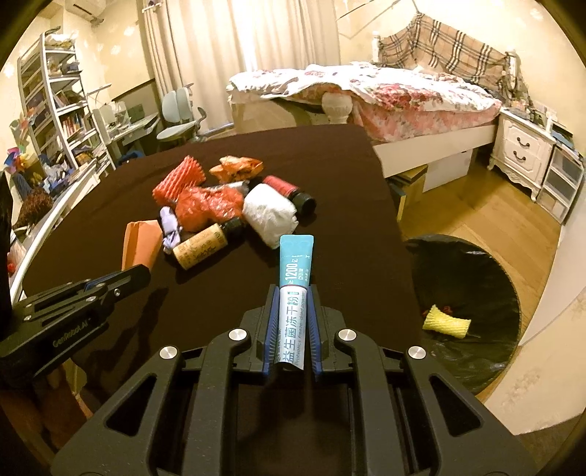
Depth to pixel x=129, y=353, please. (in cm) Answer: 13.2 centimeters
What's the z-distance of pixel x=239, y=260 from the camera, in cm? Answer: 19.2 centimeters
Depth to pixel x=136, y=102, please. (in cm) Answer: 184.2 centimeters
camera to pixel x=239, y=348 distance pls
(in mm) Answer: 71 millimeters
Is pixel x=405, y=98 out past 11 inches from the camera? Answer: yes
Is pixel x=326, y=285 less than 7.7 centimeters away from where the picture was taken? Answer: no
